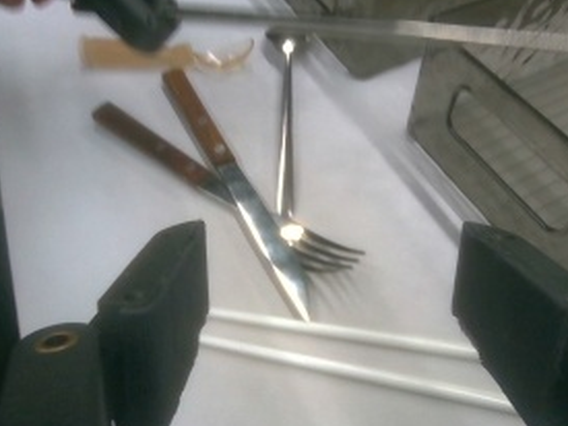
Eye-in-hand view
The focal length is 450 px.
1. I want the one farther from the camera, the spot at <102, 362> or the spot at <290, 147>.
the spot at <290, 147>
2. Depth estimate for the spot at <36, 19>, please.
about 0.374 m
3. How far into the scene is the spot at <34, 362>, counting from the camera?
about 0.061 m
